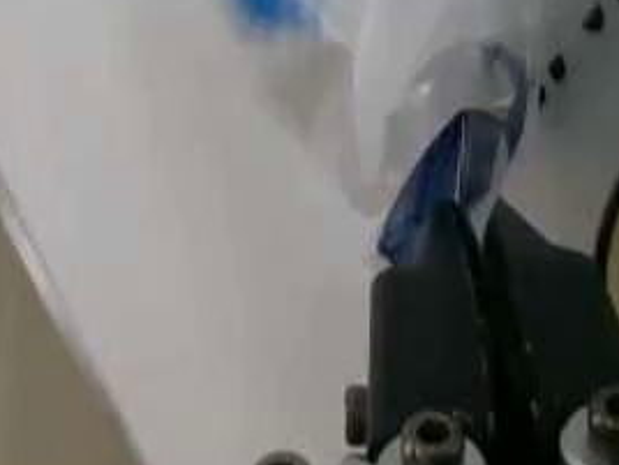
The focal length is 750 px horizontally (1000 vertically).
Prompt: Quick one: depth of point x=107, y=341 (m)?
Response: 0.78 meters.

Prompt: Quick one: depth of point x=12, y=403 (m)?
Response: 2.02 meters.

Prompt: Quick one: depth of point x=31, y=355 (m)?
Response: 2.06 meters.

Prompt: Quick one: depth of point x=241, y=357 (m)?
Response: 0.57 meters.

Prompt: Quick one: depth of point x=93, y=436 (m)?
Response: 2.06 meters.

Prompt: Quick one: depth of point x=8, y=401 (m)?
Response: 2.02 meters.

